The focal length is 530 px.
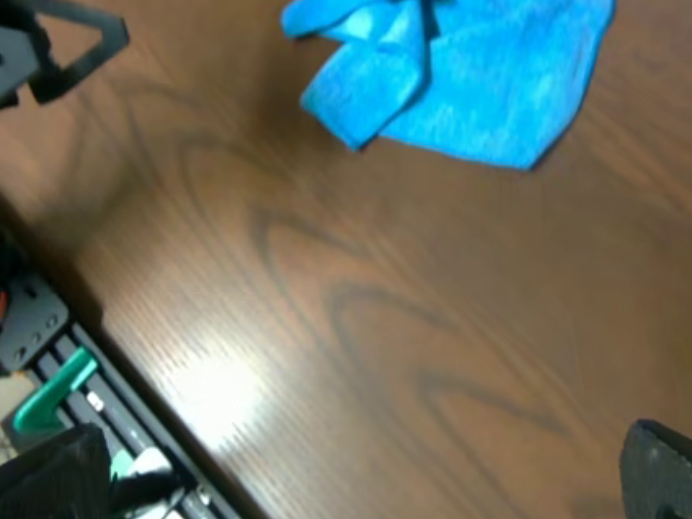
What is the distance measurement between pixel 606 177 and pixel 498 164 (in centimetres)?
8.4

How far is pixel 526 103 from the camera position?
17.21 inches

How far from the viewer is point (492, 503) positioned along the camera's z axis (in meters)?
0.370

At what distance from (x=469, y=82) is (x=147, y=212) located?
1.004 ft

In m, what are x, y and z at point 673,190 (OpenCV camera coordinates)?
(0.254, -0.054, 0.403)

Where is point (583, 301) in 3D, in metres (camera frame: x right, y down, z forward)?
(0.179, 0.031, 0.394)

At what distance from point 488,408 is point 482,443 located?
25 millimetres

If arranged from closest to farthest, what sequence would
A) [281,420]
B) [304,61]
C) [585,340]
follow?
[585,340] → [281,420] → [304,61]

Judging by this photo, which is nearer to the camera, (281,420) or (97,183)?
(281,420)

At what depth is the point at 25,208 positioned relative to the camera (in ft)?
1.683

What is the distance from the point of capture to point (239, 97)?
0.498 meters

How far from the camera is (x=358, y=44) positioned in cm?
46.1

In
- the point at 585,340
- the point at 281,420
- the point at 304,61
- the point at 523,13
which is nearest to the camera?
the point at 585,340

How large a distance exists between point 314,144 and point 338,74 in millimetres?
63

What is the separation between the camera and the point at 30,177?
1.710 feet

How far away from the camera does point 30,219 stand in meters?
0.508

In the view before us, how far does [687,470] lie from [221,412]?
0.393m

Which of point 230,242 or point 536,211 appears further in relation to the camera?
point 230,242

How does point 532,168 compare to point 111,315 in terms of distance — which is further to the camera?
point 111,315

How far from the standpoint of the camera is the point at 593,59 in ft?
1.448

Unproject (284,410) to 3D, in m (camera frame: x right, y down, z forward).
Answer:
(-0.048, 0.119, 0.416)

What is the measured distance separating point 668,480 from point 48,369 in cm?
46.9

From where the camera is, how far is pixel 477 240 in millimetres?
421
